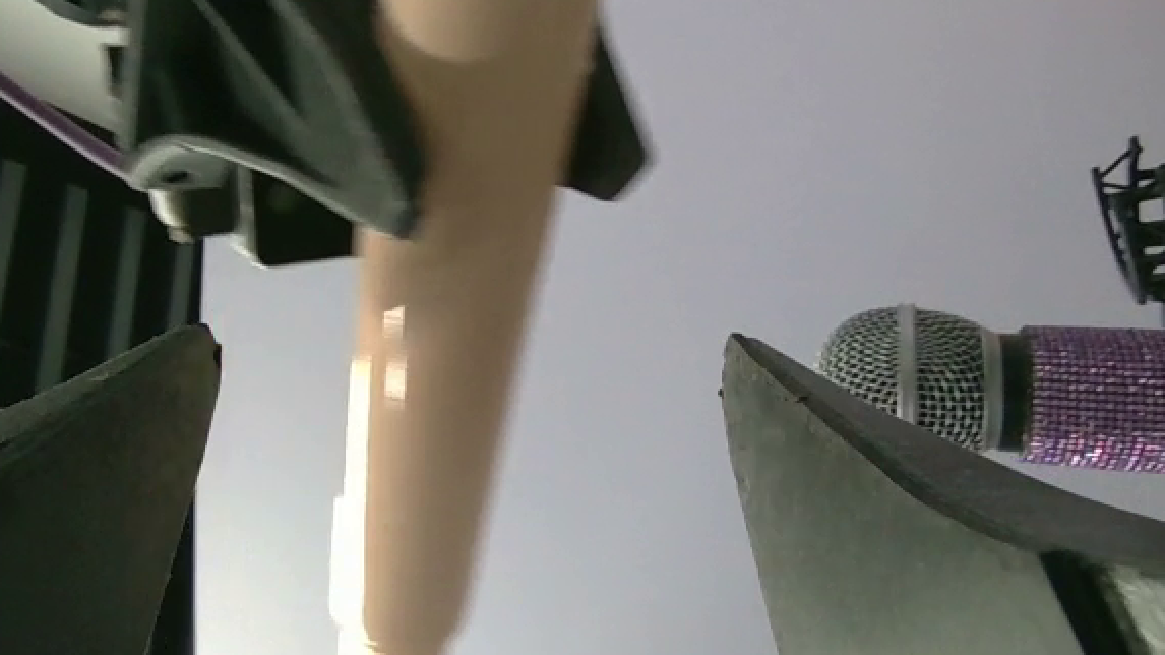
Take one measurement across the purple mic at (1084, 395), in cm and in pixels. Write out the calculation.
Actual size ≈ 3.8 cm
Endpoints: (1078, 464), (1091, 329)
Size in pixels = √((1091 - 1078)² + (464 - 329)²) = 136 px
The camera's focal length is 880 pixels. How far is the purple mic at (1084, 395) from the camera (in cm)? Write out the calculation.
Depth = focal length × actual size / size in pixels = 880 × 3.8 / 136 = 24.6 cm
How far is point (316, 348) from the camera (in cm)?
91.9
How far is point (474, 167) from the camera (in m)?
0.13
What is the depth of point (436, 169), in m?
0.13
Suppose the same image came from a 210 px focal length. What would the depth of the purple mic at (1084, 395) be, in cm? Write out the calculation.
Depth = focal length × actual size / size in pixels = 210 × 3.8 / 136 = 5.9 cm
